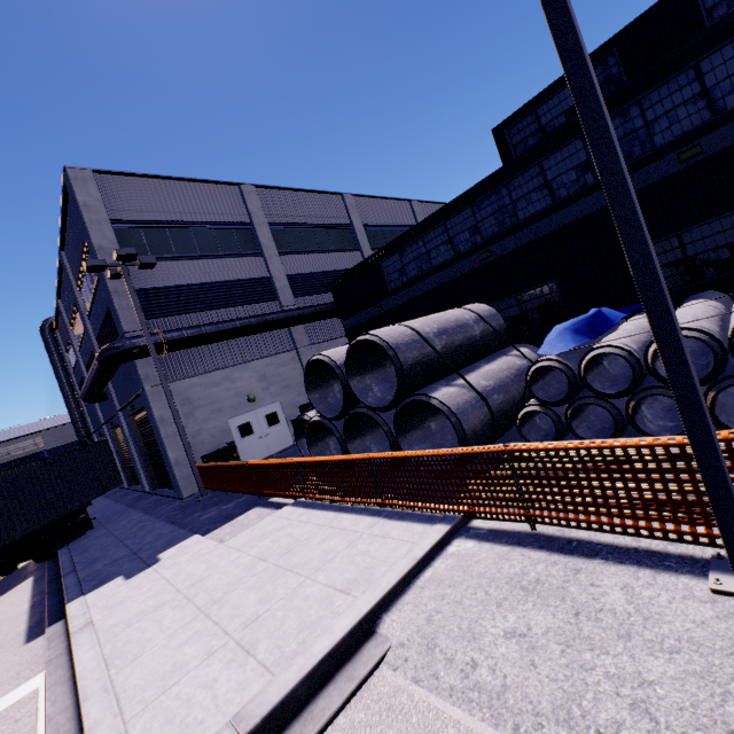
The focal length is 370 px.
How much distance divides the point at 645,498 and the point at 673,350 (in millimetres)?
1855

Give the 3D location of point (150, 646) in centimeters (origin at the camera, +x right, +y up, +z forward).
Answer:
(-315, -407, 535)

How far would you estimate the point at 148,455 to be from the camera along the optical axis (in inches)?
835

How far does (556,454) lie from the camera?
182 inches

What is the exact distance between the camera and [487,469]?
5480mm

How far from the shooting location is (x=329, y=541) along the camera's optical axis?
6699mm

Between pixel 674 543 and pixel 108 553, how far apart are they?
13.7m

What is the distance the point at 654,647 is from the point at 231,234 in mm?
22212

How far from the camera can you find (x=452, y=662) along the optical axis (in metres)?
3.61

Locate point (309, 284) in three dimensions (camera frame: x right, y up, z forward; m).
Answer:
(-3.63, 5.14, 23.00)

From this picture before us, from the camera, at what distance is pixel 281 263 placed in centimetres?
2177

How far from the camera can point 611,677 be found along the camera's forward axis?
2934mm

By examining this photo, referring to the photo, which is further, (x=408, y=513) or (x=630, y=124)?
(x=630, y=124)

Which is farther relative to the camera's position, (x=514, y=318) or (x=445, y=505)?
(x=514, y=318)

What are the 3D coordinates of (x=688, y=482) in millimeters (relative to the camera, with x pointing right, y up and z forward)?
(3292, -1180, 3756)

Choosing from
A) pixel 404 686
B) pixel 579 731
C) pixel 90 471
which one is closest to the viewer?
pixel 579 731

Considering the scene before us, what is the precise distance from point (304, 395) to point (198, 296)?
7551 mm

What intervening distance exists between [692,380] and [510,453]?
234cm

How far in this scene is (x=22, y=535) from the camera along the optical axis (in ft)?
42.0

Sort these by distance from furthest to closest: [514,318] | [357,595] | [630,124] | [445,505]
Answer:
[514,318], [630,124], [445,505], [357,595]

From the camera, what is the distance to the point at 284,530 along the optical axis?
8.00 meters

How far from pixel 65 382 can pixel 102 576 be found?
30.7 metres

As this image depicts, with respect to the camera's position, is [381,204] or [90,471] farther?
[381,204]
